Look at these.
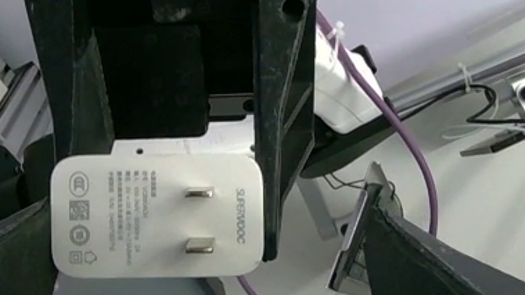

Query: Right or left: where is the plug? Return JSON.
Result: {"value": "left"}
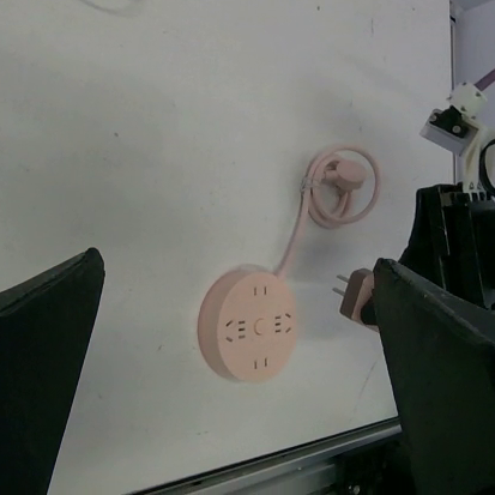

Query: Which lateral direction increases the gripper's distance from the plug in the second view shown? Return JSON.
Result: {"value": "left"}
